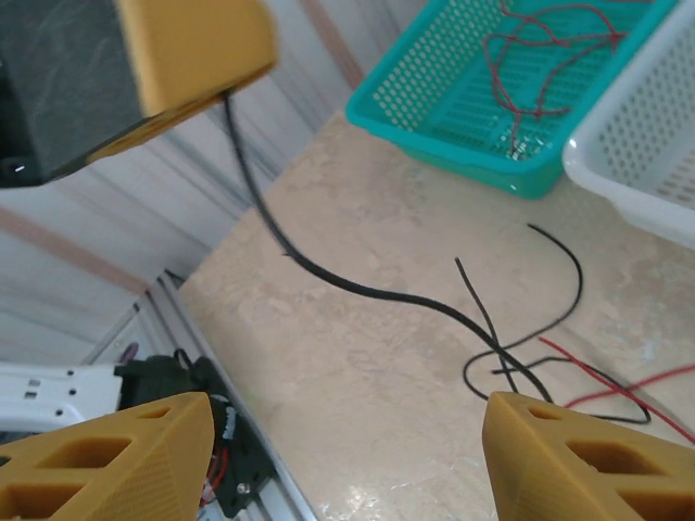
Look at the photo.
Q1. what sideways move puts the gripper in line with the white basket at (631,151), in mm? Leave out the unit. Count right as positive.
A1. +246

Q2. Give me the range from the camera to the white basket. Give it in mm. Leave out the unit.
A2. 370

